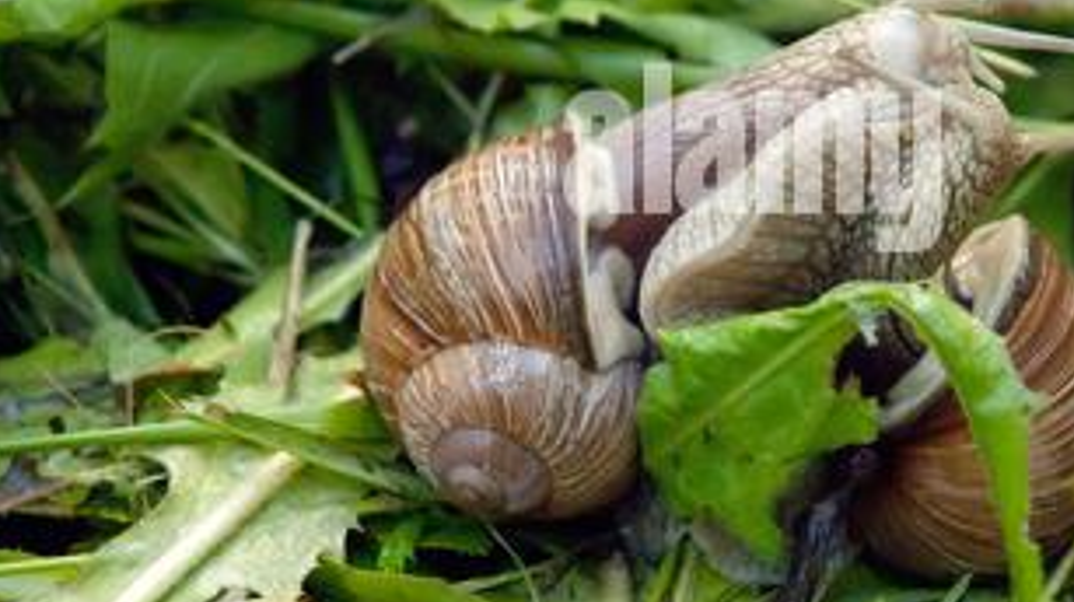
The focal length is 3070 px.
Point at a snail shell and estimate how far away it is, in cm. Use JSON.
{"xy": [505, 337], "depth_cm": 31.2}
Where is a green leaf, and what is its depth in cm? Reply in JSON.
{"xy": [802, 414], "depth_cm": 30.6}
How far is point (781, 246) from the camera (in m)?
0.31
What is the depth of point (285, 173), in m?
0.37
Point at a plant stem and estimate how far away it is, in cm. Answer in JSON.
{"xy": [173, 565], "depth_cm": 31.0}
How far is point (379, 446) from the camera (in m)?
0.33
